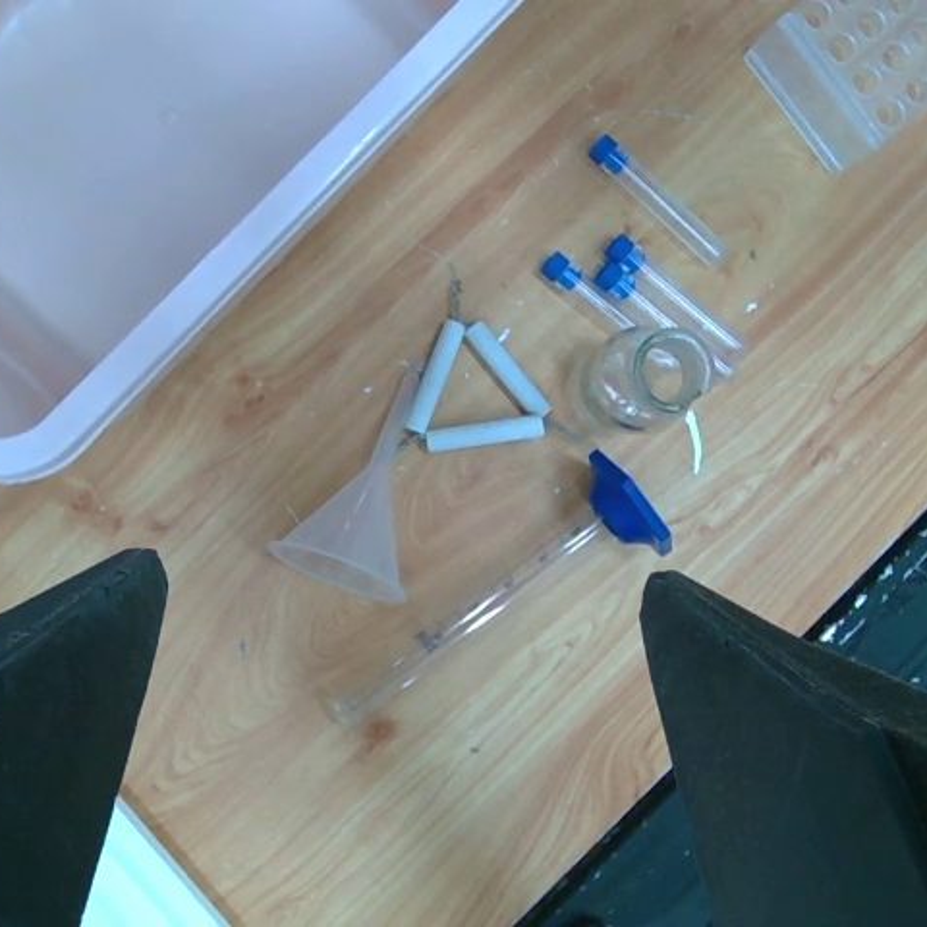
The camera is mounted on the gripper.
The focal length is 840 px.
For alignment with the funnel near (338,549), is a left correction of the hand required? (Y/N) Y
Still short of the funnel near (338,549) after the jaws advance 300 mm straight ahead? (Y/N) N
